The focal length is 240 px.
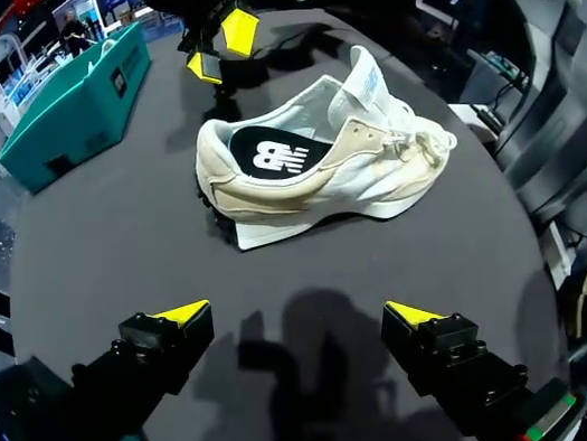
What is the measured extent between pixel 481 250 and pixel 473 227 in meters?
0.032

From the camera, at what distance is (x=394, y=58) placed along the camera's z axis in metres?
0.437

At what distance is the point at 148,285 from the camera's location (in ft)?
0.708

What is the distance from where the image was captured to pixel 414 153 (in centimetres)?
21.1

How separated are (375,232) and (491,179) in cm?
24.4

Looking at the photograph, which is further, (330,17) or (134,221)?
(330,17)

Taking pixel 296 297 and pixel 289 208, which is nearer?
pixel 289 208

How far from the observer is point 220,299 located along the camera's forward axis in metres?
0.212

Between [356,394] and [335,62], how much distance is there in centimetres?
54.7

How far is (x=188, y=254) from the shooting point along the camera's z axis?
0.232m

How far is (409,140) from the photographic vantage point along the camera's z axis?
0.193 meters

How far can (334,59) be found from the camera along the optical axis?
414mm

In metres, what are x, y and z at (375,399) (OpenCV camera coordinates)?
(0.073, 0.168, 0.166)

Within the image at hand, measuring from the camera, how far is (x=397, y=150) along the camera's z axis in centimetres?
19.6

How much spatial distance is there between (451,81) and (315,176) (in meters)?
2.684

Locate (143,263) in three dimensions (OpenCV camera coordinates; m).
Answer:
(-0.171, 0.048, 0.227)

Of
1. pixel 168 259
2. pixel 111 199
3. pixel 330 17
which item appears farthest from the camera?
pixel 330 17

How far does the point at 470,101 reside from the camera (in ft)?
2.627

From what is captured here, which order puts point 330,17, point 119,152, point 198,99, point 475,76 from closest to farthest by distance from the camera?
1. point 119,152
2. point 198,99
3. point 330,17
4. point 475,76

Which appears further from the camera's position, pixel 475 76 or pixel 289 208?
pixel 475 76

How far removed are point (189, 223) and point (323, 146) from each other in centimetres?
16.6

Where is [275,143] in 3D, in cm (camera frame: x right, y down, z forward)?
(-1.6, -6.6, 19.7)

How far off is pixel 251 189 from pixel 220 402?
0.644 ft
